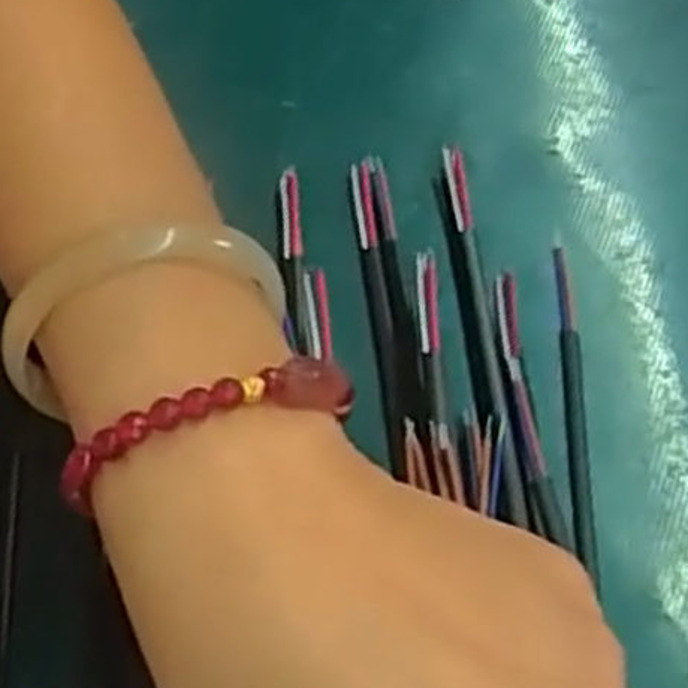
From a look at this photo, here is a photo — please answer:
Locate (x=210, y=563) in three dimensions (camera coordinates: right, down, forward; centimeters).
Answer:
(-2.3, 3.8, 20.8)

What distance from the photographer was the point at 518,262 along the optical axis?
33.3 cm

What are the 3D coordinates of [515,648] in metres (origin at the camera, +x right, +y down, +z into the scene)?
(0.031, 0.054, 0.215)

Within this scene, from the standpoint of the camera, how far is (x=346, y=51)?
14.44 inches

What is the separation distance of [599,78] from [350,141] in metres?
0.088

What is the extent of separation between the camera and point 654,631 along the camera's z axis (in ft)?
0.959

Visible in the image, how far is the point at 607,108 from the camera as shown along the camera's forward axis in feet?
1.203

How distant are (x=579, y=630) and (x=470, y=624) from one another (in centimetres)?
2.5

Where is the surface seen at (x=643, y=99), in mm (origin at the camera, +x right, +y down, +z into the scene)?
(100, -82, 372)

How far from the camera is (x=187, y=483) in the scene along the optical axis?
21.2cm

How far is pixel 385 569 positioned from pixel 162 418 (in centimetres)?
4.9

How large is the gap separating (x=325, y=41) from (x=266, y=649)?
0.224 metres

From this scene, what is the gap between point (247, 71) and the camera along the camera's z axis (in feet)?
1.174

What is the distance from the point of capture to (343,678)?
20.0cm

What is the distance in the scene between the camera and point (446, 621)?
21.2 cm

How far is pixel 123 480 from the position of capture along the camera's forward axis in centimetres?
21.5
